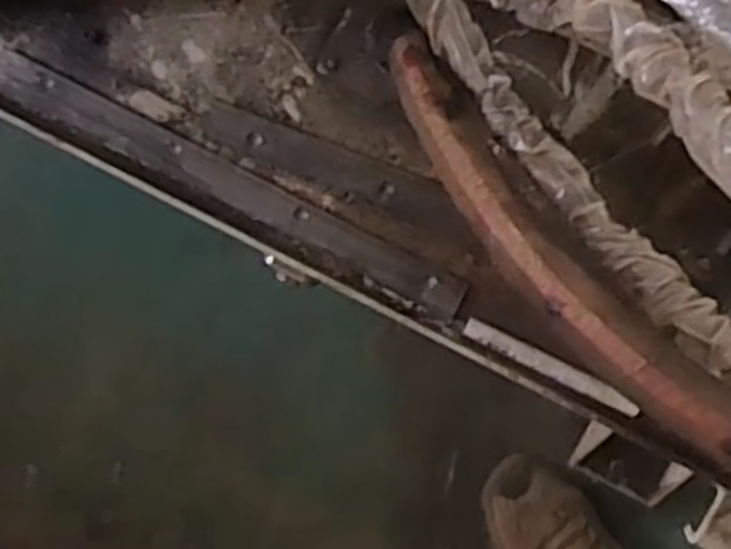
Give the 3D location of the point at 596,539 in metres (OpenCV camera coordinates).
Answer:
(0.246, 0.282, 0.946)

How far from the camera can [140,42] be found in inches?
27.50

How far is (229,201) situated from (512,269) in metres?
0.283

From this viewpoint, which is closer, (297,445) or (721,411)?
(721,411)

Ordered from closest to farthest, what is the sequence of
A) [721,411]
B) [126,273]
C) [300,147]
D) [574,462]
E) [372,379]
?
[721,411]
[300,147]
[574,462]
[372,379]
[126,273]

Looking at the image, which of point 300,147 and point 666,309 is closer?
point 666,309

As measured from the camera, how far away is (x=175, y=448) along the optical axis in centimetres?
105.5

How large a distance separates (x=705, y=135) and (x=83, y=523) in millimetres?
837

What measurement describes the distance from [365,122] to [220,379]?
0.490 metres

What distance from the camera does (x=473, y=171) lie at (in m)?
0.518

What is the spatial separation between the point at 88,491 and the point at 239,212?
530mm

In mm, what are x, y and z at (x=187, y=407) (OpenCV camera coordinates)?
(-210, 157, 1065)

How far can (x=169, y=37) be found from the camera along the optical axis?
2.286 ft

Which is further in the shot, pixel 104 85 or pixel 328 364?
pixel 328 364

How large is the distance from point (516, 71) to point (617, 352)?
0.289m

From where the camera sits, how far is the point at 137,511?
1.069m

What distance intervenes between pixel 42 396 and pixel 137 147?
501mm

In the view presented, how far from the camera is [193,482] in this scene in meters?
1.055

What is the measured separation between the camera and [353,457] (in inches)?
41.92

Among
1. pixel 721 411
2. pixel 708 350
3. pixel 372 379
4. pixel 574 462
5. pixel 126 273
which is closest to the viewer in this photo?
pixel 721 411

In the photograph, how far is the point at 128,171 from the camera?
27.06 inches

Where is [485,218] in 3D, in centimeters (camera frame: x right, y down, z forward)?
(6.8, -3.1, 50.2)

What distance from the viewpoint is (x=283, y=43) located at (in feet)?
2.265
